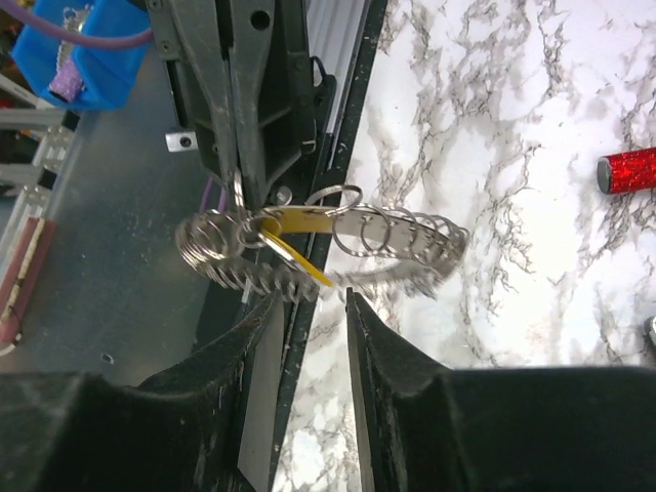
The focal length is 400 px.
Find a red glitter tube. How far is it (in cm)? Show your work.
Position in the image: (629, 171)
Edges: (624, 153), (630, 191)
Apparent span = √((630 − 624)² + (191 − 153)²) = 38 px
True span ≈ 3.6 cm
Depth = focal length × true span ÷ apparent span = 400 × 3.6 ÷ 38 = 37.9 cm
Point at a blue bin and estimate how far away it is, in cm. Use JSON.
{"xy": [108, 71], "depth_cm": 65.1}
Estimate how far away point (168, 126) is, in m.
0.648
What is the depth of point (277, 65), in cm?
19.2
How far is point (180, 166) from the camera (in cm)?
61.4
